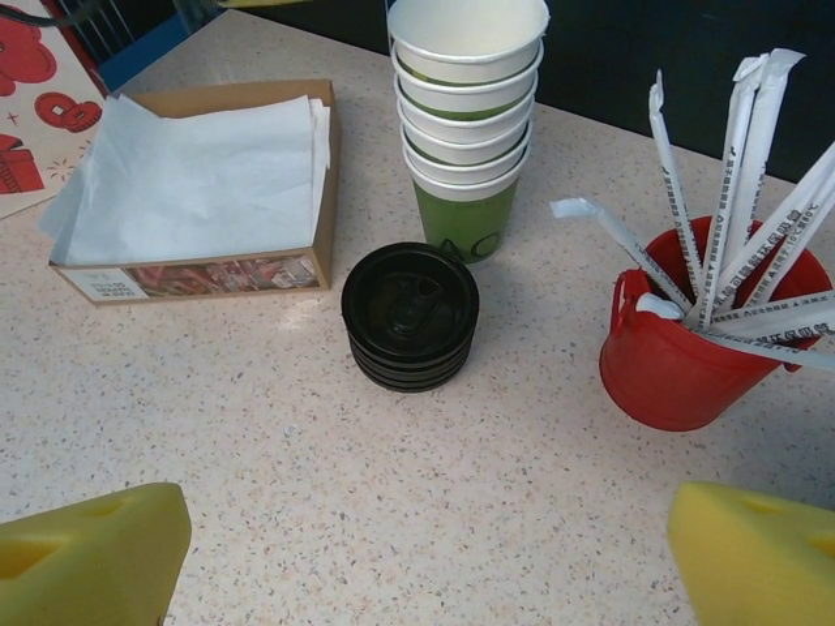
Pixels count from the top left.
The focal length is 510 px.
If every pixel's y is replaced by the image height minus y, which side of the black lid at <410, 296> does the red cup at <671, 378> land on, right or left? right
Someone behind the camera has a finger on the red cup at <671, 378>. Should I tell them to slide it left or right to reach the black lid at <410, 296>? left
